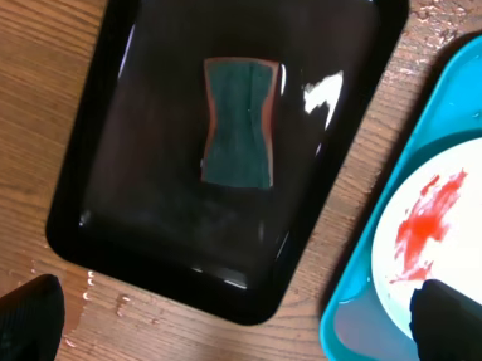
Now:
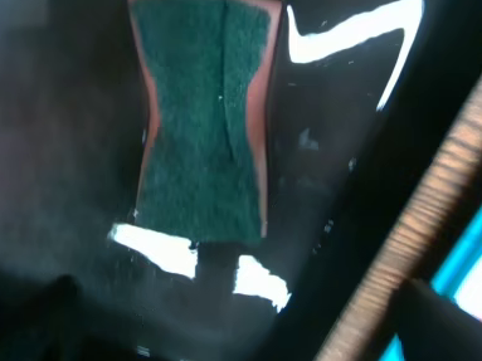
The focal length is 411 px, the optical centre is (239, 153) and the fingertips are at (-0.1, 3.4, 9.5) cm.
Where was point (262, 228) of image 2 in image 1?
[270, 181]
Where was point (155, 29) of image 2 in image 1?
[216, 76]
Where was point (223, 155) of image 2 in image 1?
[249, 140]
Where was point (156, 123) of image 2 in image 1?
[214, 124]
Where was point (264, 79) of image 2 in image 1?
[271, 101]
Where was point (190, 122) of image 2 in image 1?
[233, 122]
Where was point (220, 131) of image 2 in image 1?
[248, 127]
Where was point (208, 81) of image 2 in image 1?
[242, 102]
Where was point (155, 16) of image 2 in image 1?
[217, 70]
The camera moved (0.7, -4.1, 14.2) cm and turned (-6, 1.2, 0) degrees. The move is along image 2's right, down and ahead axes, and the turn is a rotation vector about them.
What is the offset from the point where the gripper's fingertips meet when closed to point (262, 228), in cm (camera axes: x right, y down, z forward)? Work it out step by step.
Match in image 1: (270, 181)
Lens distortion: small
With the camera's turn undone = (270, 181) rotated by (6, -1.2, 0) degrees = (261, 138)
Disparity in y = 138 - 228 = -90 px
Pixels from centre = 138 - 153 = -15 px
Depth = (focal length · move down - pixels from centre · move ahead) / disparity = (411 · (-4.1) - (-15) · 14.2) / (-90) = (-1685.1 - (-213)) / (-90) = -1472.1 / (-90) = 16.4 cm
Right of the camera = (x - centre x) · depth / focal length = (262 - 239) · 16.4 / 411 = 0.9 cm
Down from the camera = (y - centre y) · depth / focal length = (228 - 153) · 16.4 / 411 = 3.0 cm
Offset = (right, down, depth) - fingertips = (0.9, 3.0, 16.4) - (-0.1, 3.4, 9.5) = (1.0, -0.4, 6.9) cm
Between the fingers? no
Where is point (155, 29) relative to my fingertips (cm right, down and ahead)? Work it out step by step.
Match in image 1: (216, 76)
Lens distortion: small
With the camera's turn undone = (216, 76) rotated by (6, -1.2, 0) degrees = (207, 30)
Disparity in x = 207 - 155 = 52 px
Pixels from centre = 207 - 239 = -32 px
Depth = (focal length · move right - pixels from centre · move ahead) / disparity = (411 · 0.7 - (-32) · 14.2) / 52 = (287.7 - (-454.4)) / 52 = 742.1 / 52 = 14.3 cm
Right of the camera = (x - centre x) · depth / focal length = (155 - 239) · 14.3 / 411 = -2.9 cm
Down from the camera = (y - centre y) · depth / focal length = (29 - 153) · 14.3 / 411 = -4.3 cm
Offset = (right, down, depth) - fingertips = (-2.9, -4.3, 14.3) - (-0.1, 3.4, 9.5) = (-2.8, -7.7, 4.8) cm
Between the fingers? no
